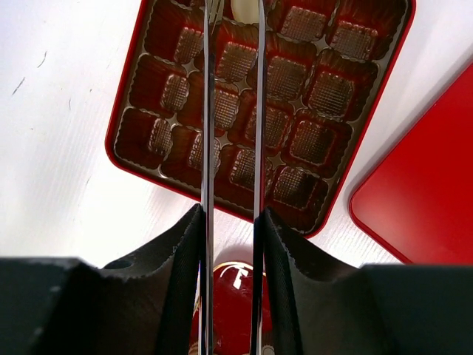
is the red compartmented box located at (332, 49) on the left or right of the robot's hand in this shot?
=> Right
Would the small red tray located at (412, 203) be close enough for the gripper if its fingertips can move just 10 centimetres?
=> No
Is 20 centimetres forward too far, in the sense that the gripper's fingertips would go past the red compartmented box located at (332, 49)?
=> Yes
